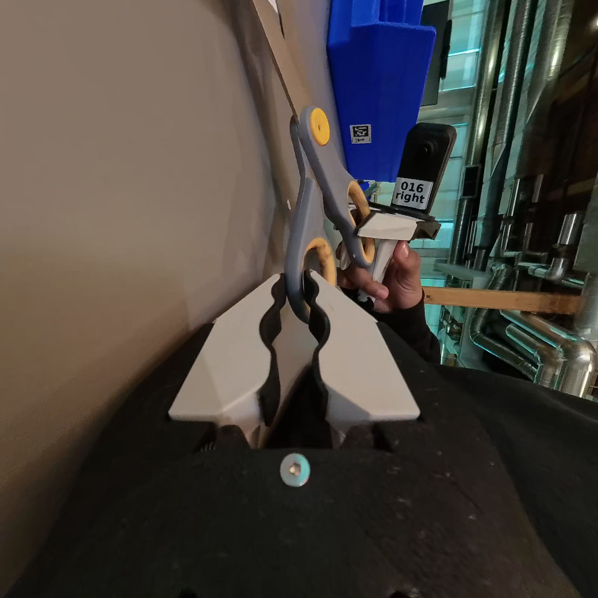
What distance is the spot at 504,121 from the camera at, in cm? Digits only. 421.1
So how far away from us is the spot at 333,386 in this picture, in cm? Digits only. 7.1
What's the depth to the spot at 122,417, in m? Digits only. 0.063
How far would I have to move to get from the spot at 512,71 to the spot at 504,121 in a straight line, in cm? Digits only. 71.6
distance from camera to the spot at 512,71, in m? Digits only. 4.053
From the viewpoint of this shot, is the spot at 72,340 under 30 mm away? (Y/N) N
